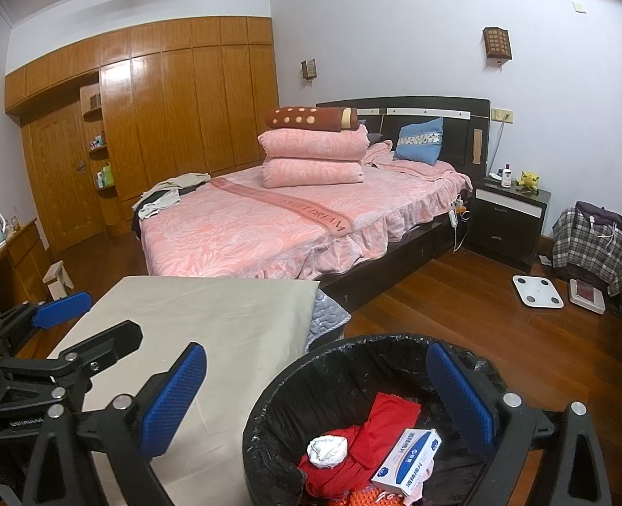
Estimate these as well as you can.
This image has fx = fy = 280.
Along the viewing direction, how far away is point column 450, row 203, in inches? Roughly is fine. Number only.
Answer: 59
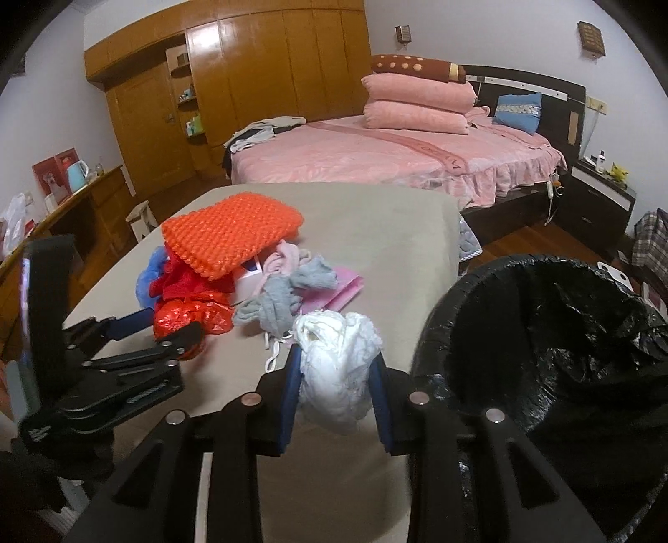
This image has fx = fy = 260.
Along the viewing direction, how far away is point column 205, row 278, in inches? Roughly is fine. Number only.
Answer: 9
